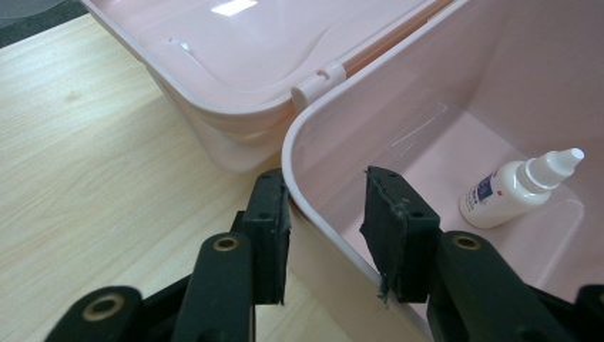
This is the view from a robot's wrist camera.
closest to lens, the spot at pixel 100,277 or the spot at pixel 181,143 - The spot at pixel 100,277.
the spot at pixel 127,110 z distance from camera - 247 mm.
the small white dropper bottle near 517,190 camera depth - 181 mm.
farthest of the spot at pixel 413,156 and the spot at pixel 292,324 - The spot at pixel 413,156.
the spot at pixel 241,271 depth - 60 mm.
viewer distance to the spot at pixel 80,188 - 216 mm.
line length the small white dropper bottle near 517,190 to the spot at pixel 127,110 - 282 mm.
